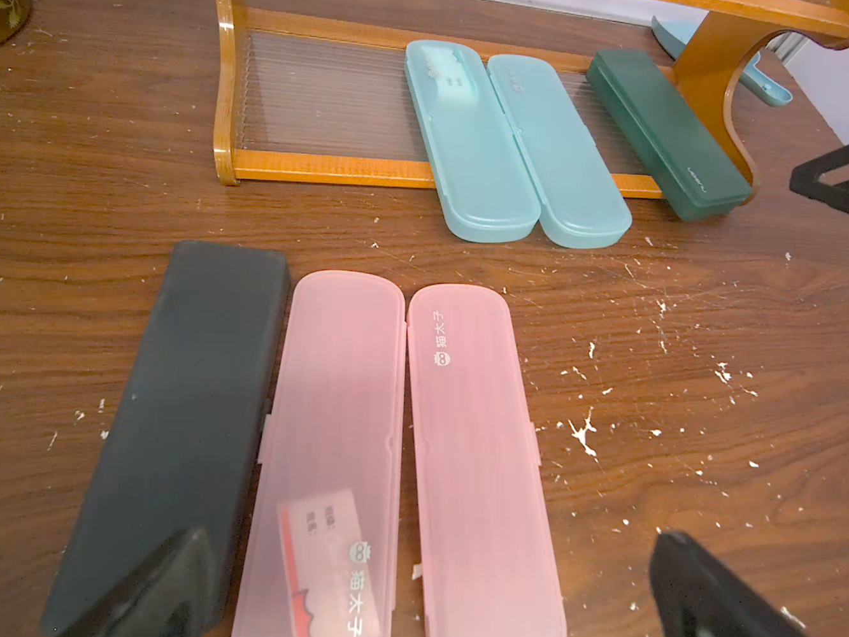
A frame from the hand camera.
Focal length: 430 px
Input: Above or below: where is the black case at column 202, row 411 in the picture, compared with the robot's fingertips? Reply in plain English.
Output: The black case at column 202, row 411 appears above the robot's fingertips in the picture.
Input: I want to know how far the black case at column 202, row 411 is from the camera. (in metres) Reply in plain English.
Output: It's roughly 0.224 metres from the lens.
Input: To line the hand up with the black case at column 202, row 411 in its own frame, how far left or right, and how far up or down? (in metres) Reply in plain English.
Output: You'd move 0.126 metres to the left and 0.065 metres down.
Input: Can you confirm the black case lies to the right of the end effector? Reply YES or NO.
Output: NO
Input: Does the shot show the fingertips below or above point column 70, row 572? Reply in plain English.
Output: In the shot, the fingertips are above point column 70, row 572.
